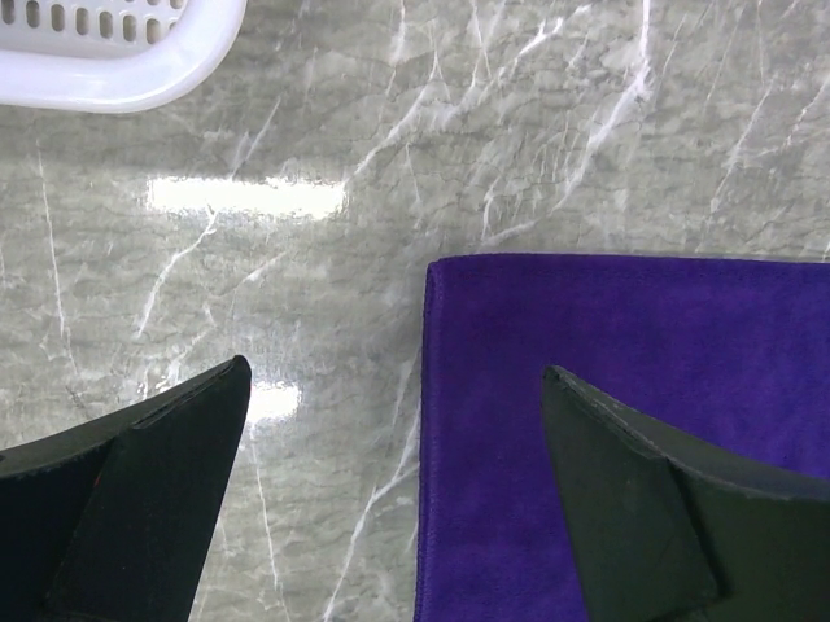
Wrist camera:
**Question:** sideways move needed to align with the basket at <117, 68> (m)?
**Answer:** 0.071 m left, more or less.

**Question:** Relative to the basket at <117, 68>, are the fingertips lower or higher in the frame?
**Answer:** In the frame, the fingertips appear lower than the basket at <117, 68>.

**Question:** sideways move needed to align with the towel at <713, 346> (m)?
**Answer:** 0.169 m right, more or less.

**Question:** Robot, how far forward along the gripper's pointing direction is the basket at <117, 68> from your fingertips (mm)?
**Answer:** Looks like 49 mm.

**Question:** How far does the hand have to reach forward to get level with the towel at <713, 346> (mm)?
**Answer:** 82 mm ahead.

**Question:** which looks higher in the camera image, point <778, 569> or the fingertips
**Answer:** The fingertips are higher in the camera image.

